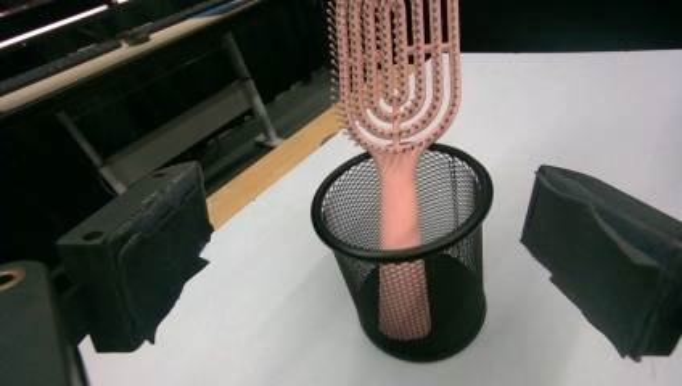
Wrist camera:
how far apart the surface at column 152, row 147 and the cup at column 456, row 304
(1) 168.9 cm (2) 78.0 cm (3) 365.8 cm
(1)

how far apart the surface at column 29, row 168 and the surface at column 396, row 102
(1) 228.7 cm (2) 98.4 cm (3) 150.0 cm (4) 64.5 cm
(3)

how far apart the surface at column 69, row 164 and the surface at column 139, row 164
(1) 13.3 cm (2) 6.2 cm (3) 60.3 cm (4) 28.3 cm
(4)

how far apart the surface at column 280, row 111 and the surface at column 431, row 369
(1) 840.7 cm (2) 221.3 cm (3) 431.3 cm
(2)

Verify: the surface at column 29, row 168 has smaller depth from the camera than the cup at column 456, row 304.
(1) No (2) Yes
(1)

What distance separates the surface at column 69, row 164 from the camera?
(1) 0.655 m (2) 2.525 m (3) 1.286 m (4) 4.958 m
(3)

